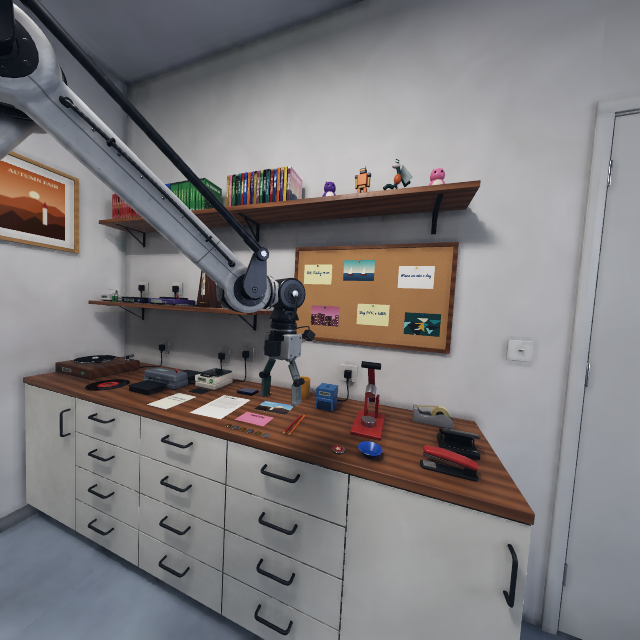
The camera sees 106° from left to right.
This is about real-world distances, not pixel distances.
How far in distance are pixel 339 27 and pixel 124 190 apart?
59.93 inches

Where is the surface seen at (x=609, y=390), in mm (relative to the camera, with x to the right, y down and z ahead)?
(1074, 262, 894)

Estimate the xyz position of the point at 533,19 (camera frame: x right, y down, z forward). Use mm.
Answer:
(822, -1157, 928)

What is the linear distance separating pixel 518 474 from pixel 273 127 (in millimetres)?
2013

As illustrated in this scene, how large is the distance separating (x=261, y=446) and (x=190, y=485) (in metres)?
0.378

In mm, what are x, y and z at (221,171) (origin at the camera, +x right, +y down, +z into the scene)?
(-583, -879, 1426)

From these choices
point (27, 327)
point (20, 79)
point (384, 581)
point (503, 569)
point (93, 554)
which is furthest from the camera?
point (27, 327)

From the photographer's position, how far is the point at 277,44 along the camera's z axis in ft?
4.208

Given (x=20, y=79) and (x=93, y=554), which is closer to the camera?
(x=20, y=79)

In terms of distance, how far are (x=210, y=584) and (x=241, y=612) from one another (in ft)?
0.481

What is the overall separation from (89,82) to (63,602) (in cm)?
266.5

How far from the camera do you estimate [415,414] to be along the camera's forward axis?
0.993 m

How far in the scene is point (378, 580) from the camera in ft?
2.271

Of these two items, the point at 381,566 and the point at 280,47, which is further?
the point at 280,47

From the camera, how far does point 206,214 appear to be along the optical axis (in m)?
1.242

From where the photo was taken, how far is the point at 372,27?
1.122 metres

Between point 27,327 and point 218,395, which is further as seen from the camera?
point 27,327

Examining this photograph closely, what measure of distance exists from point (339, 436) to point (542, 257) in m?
1.039

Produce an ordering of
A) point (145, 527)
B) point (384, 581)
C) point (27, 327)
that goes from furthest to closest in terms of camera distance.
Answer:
point (27, 327)
point (145, 527)
point (384, 581)

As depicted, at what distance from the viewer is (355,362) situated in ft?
3.933

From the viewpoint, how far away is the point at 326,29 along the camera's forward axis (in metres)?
1.194

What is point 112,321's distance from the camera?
1.671 meters

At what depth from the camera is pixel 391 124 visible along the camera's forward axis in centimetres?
110.8
